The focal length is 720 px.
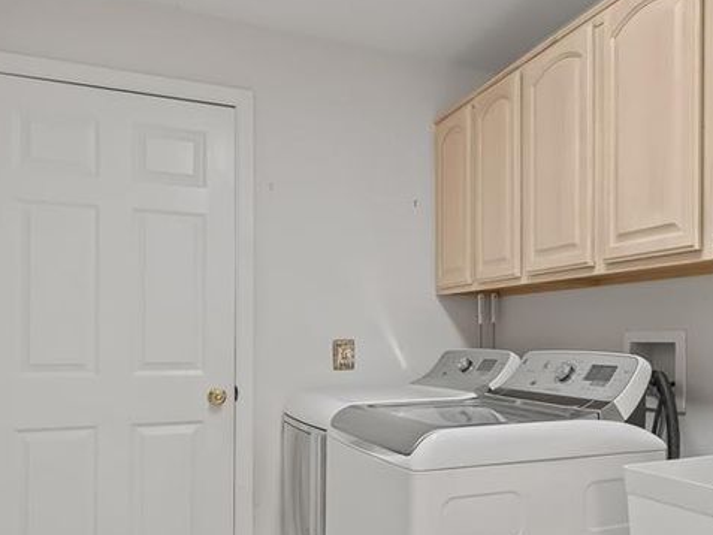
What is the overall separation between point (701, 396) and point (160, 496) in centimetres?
192

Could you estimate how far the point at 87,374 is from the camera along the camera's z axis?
2692mm

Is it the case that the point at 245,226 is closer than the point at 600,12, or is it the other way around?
the point at 600,12

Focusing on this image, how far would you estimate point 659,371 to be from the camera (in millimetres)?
2072

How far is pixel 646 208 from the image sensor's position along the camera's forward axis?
5.81 ft

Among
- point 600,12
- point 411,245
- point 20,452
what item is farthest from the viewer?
point 411,245

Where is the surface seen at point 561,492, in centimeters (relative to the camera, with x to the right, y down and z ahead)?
(49, 54, 163)

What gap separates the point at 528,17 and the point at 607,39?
0.80m

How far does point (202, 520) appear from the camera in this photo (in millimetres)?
2753

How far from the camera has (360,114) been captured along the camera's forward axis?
10.1ft

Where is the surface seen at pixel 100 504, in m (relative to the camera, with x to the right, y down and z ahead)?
(-0.88, 0.84, 2.67)

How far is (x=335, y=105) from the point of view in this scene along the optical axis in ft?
10.0

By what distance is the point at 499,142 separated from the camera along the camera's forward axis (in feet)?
8.37

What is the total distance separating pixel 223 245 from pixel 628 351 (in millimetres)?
1540

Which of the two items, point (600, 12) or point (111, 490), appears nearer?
point (600, 12)

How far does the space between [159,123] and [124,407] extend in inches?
40.5

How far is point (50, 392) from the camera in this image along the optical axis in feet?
8.72

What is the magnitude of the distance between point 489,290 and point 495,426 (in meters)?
1.21

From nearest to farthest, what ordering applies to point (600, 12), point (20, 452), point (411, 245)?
point (600, 12) → point (20, 452) → point (411, 245)

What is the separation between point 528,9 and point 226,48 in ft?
3.75

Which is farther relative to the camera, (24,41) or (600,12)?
(24,41)

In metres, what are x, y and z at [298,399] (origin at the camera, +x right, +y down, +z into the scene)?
(-0.20, 0.49, 2.69)

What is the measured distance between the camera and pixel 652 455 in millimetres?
1729
